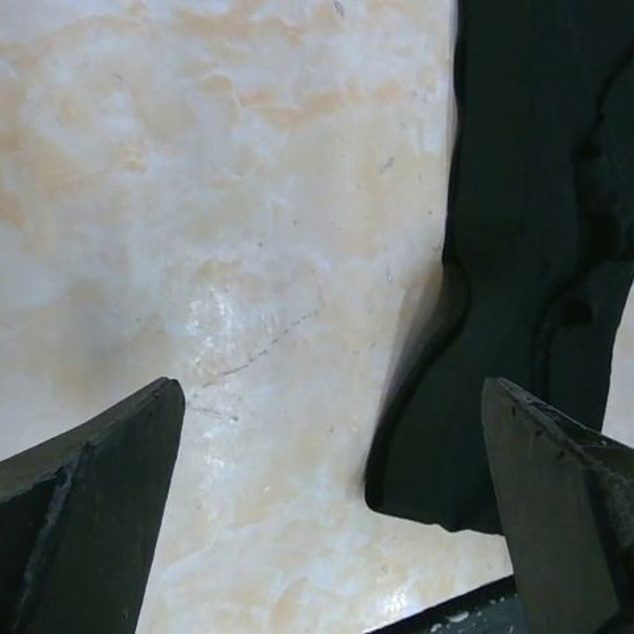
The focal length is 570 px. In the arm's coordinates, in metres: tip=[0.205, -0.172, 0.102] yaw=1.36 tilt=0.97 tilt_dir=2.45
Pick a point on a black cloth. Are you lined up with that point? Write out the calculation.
Black cloth: at (556, 58)
Spot straight below the gripper: (202, 355)
Error right in the picture ≈ 0.194 m
Error up in the picture ≈ 0.152 m
Picture right, in the arm's axes = (cos(yaw), sin(yaw)) = (cos(1.36), sin(1.36)) = (0.209, 0.978)
Picture up, in the arm's axes = (-sin(yaw), cos(yaw)) = (-0.978, 0.209)
Move = error right × picture right + error up × picture up = 0.194 × (0.209, 0.978) + 0.152 × (-0.978, 0.209) = (-0.108, 0.222) m
Target = tip + move = (0.205, -0.172) + (-0.108, 0.222) = (0.097, 0.050) m
Distance to move = √((-0.108)² + 0.222²) = 0.247 m
Lined up (within 0.02 m)? 0.247 ≥ 0.02, so no
